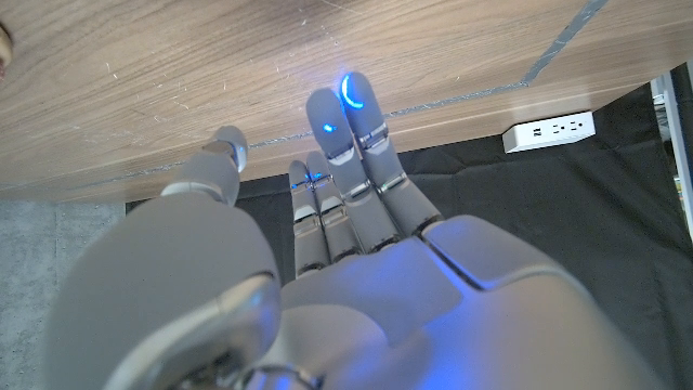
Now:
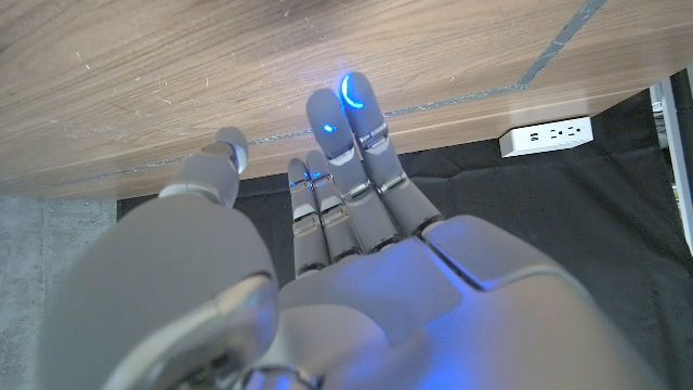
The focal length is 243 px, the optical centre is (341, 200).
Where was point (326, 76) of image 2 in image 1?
[337, 79]
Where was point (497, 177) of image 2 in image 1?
[501, 172]
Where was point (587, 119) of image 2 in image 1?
[589, 114]
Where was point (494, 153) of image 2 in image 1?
[497, 149]
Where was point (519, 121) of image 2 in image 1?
[522, 117]
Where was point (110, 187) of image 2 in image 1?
[121, 190]
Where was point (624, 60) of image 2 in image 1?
[624, 56]
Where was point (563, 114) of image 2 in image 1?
[565, 109]
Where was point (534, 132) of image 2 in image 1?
[536, 128]
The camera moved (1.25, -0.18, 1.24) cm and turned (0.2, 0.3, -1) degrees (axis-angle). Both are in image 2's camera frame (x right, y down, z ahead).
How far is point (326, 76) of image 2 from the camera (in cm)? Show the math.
Match in image 1: (337, 79)
Lens distortion: small, but non-square pixels can throw off triangulation
Depth by eye ≈ 26.7 cm
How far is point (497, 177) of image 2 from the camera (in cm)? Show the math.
Match in image 1: (501, 172)
Lens distortion: small
Corrected for the turn = (501, 172) rotated by (-0.2, -0.3, 1) degrees = (500, 176)
Shift in x = 500 − 497 = 3 px, too small to triangulate
Depth by eye ≈ 56.4 cm
